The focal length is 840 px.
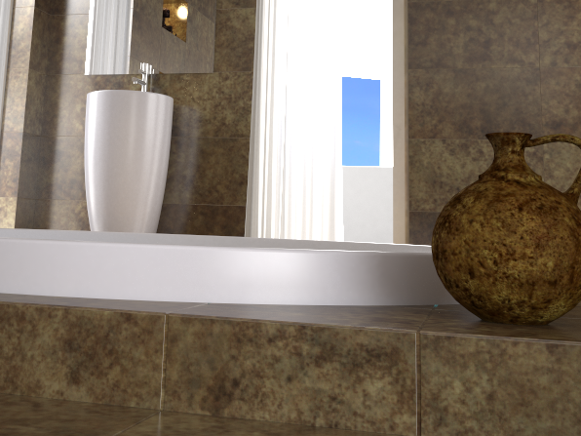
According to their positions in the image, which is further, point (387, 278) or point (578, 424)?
point (387, 278)

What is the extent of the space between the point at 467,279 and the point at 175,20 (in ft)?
12.0

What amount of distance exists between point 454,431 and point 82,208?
3.84 m

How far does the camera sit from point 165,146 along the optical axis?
433 cm

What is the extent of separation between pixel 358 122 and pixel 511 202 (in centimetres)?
1939

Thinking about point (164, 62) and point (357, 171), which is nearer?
point (164, 62)

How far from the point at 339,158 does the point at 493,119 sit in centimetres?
79

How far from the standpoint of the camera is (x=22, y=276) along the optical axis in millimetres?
1369

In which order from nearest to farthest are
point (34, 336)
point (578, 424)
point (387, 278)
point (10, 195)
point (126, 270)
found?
point (578, 424), point (34, 336), point (126, 270), point (387, 278), point (10, 195)

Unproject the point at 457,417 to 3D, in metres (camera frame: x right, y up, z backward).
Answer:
(0.20, -0.23, -1.10)

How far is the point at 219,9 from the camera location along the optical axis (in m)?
4.54

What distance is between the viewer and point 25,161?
460 centimetres

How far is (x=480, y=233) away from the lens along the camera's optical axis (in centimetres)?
120

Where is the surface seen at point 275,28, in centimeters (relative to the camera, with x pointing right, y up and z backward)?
(-8, 100, -442)

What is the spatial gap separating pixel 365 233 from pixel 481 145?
9.08 feet

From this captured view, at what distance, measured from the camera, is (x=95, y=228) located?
4.28m

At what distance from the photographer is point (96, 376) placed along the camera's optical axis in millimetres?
1202

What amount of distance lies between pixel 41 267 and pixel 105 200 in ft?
9.51

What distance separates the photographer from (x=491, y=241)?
3.91 feet

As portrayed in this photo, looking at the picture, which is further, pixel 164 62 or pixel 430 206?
pixel 164 62

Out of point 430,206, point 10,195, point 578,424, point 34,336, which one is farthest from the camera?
point 10,195

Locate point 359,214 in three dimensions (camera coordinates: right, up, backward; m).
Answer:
(0.55, 0.05, -6.95)

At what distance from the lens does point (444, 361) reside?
1.10 meters
